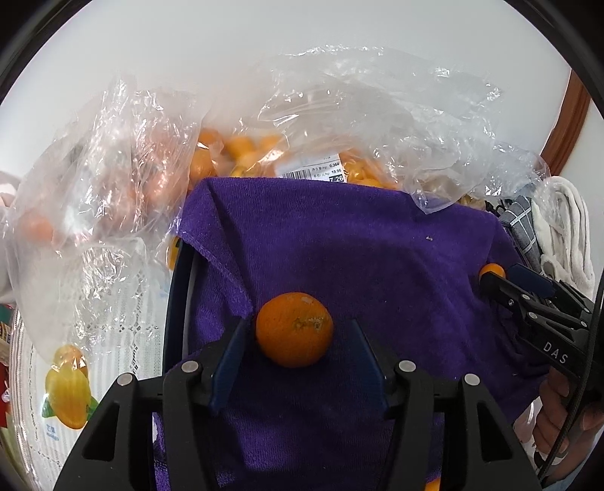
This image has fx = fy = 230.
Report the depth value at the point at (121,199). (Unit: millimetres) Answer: 124mm
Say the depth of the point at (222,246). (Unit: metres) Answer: 0.135m
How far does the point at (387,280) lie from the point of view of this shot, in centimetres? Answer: 16.4cm
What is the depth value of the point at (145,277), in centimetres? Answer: 14.0cm
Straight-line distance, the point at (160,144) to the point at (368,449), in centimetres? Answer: 24.1cm
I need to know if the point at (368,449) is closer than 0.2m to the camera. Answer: yes
